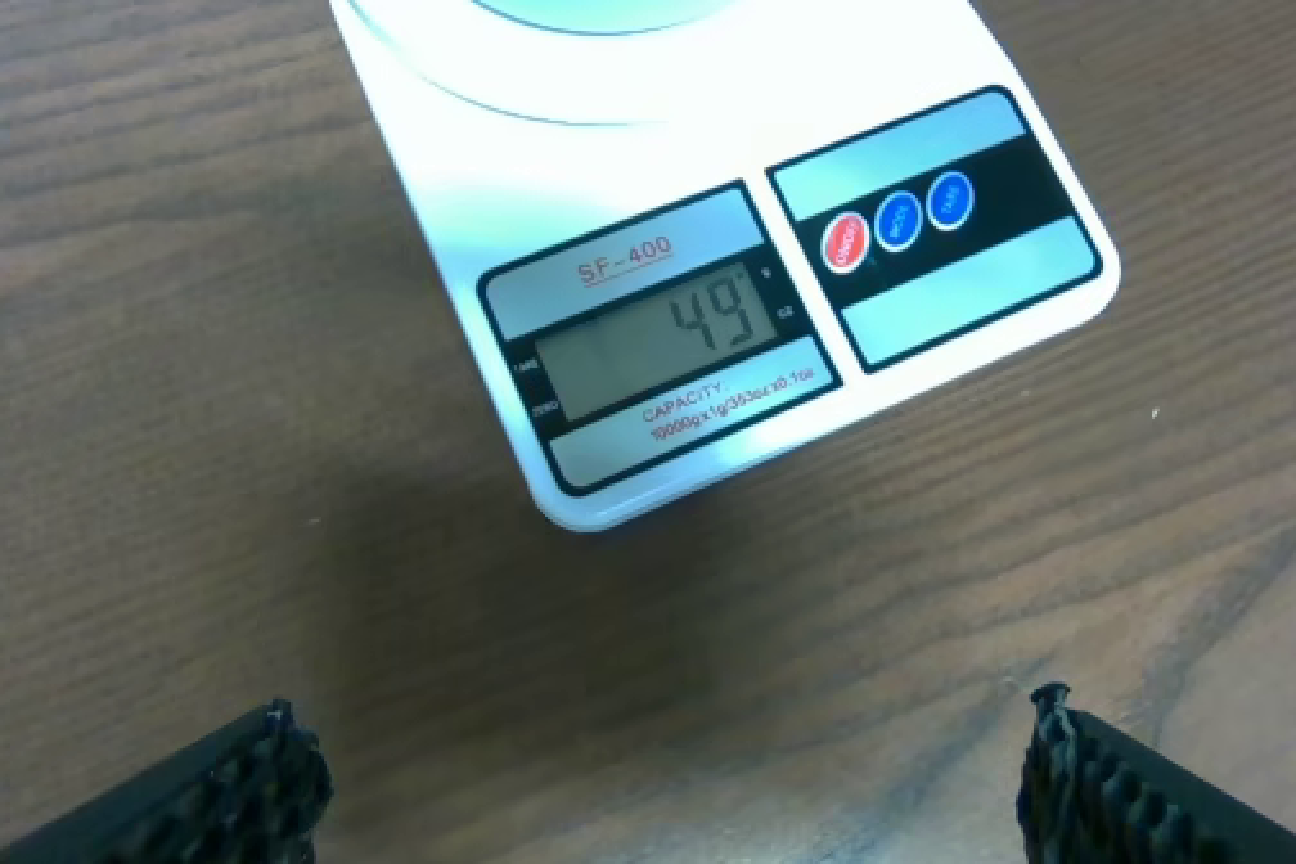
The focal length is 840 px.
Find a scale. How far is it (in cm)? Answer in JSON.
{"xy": [752, 204], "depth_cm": 19.8}
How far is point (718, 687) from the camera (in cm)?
18.4
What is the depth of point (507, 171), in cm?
19.5
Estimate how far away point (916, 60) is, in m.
0.210
